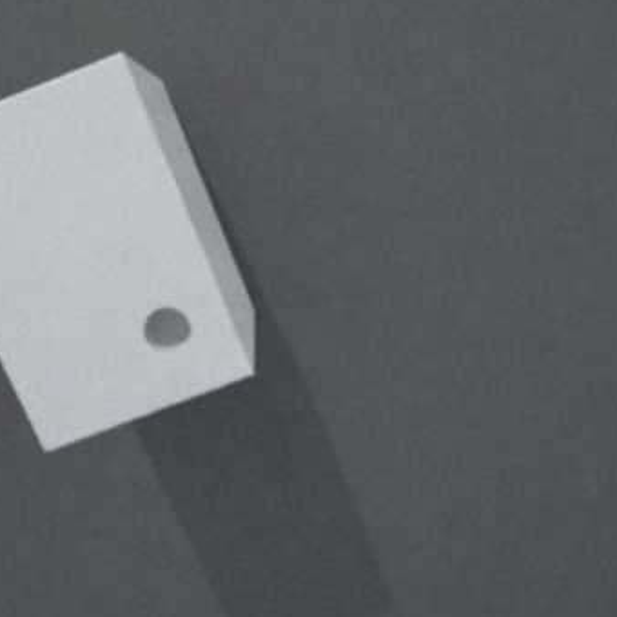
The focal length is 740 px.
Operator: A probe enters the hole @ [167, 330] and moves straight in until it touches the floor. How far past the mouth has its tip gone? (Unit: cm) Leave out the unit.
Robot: 0.6
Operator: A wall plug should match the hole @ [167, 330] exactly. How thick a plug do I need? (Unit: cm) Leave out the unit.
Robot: 0.9
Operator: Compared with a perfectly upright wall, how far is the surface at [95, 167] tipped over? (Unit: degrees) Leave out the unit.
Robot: 90
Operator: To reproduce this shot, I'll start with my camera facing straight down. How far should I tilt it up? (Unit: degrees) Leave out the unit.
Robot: 13
